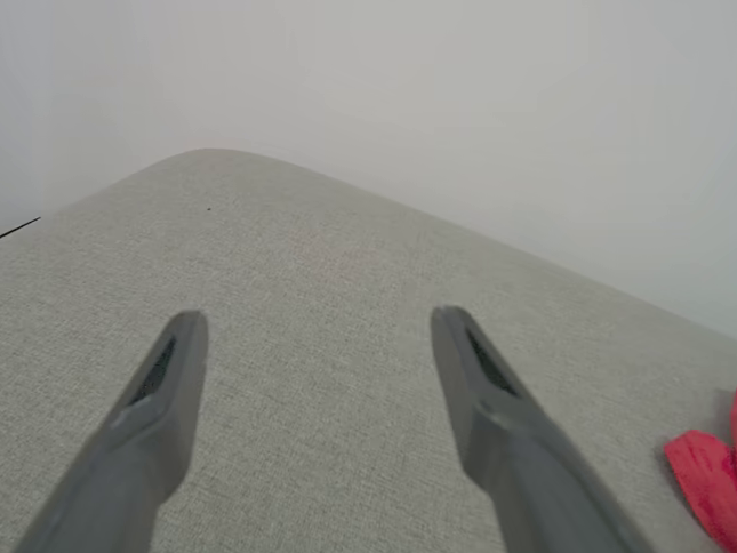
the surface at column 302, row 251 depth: 16.0 in
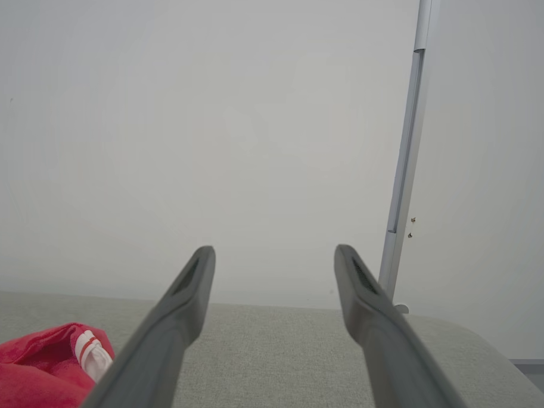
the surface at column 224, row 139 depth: 23.0 in
